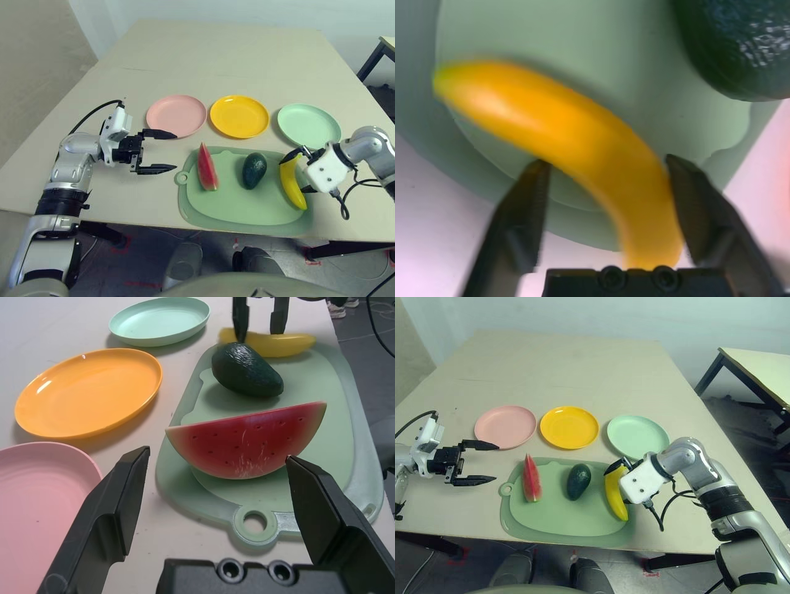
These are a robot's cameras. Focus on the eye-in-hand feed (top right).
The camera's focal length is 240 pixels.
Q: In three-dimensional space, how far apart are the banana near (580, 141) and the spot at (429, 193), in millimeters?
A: about 86 millimeters
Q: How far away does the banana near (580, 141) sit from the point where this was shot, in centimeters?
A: about 10.4 centimeters
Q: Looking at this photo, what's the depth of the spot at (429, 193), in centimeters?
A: about 12.6 centimeters
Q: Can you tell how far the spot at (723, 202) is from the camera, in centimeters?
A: about 8.6 centimeters
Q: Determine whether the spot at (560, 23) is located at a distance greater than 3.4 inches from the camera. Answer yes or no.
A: yes
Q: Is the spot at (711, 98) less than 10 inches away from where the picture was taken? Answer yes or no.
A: yes
